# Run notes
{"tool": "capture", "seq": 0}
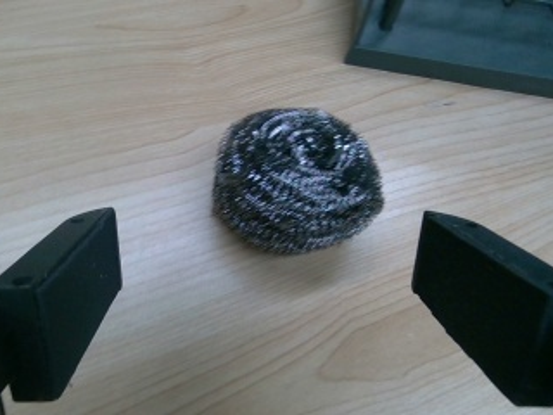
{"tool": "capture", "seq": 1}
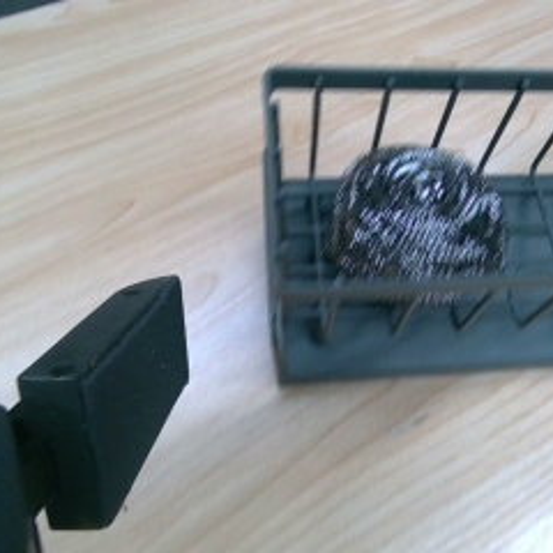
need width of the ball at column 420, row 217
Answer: 6.2 cm
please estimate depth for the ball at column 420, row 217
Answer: 18.1 cm
